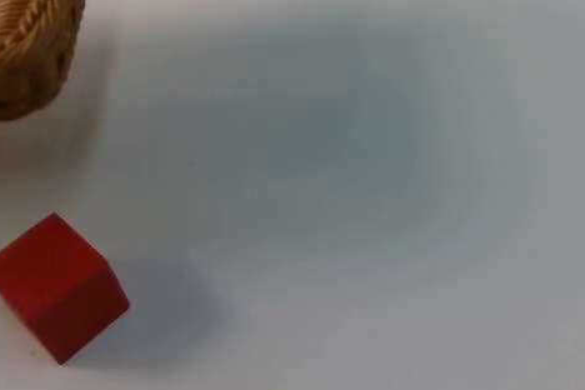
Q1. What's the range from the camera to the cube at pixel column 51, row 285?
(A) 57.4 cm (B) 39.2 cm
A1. (B) 39.2 cm

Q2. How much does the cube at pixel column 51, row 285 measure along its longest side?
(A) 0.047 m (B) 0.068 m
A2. (B) 0.068 m

